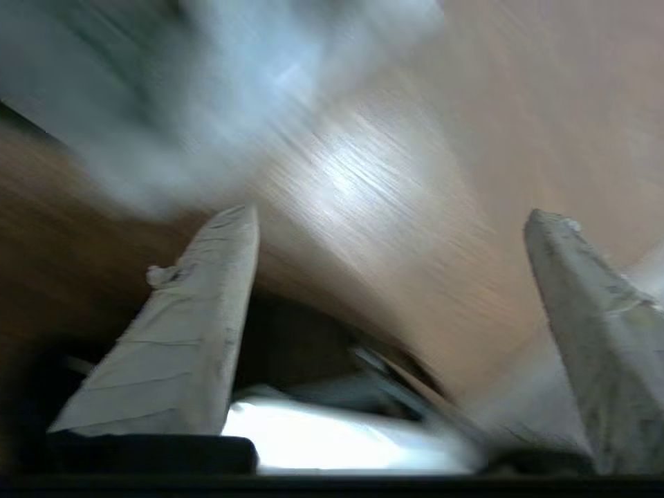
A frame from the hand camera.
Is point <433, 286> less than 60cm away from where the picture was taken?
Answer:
no
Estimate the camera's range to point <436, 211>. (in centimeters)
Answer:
66.7cm
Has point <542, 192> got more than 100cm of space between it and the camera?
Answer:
no
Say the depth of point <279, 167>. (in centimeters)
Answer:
54.2cm
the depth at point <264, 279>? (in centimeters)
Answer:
62.7cm
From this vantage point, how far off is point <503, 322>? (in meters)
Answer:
0.879m
